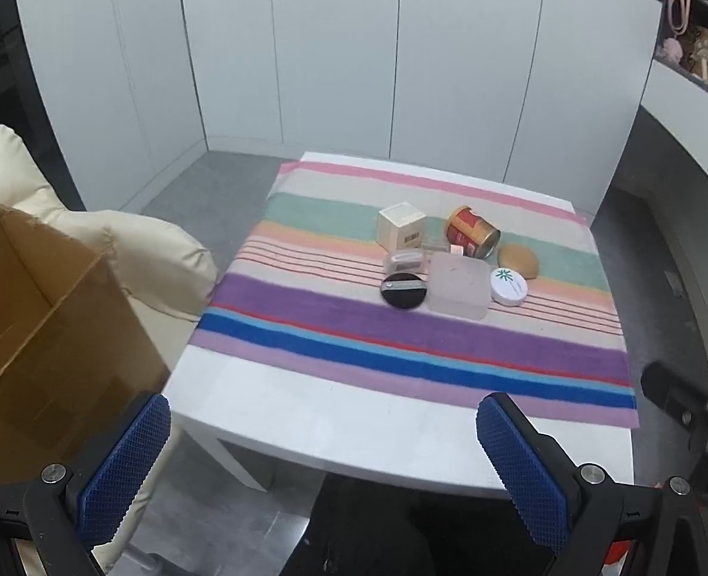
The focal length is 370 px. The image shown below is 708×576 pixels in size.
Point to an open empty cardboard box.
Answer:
[3,340]

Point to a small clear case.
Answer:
[406, 261]

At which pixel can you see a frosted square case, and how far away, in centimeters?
[458,284], 43.6 centimeters

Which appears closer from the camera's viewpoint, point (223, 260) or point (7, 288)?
point (7, 288)

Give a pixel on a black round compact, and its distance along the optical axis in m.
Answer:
[404, 291], 0.438 m

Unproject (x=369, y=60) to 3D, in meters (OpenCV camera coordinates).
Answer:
(0.073, -0.816, 1.140)

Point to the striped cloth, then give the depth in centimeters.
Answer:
(325,305), 43.9 centimeters

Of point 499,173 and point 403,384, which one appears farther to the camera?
point 499,173

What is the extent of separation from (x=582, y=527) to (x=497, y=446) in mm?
46

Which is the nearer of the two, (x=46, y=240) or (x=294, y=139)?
(x=46, y=240)

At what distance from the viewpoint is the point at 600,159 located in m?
1.108

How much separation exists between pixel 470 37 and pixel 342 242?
3.247ft

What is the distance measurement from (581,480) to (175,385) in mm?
386

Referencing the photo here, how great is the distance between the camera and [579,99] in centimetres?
98.6

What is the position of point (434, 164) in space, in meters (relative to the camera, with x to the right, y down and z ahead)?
(0.329, -0.490, 1.386)

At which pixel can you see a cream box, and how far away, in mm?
(401, 225), 466 mm

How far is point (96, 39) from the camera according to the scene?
2.553 feet

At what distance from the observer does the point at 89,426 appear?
0.253 meters

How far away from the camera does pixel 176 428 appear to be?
0.388 metres

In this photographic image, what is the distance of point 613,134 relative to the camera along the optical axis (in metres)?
1.016

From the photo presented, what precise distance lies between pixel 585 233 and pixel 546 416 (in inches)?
15.25

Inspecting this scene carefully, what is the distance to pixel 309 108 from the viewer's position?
53.26 inches

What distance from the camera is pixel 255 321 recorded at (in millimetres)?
416
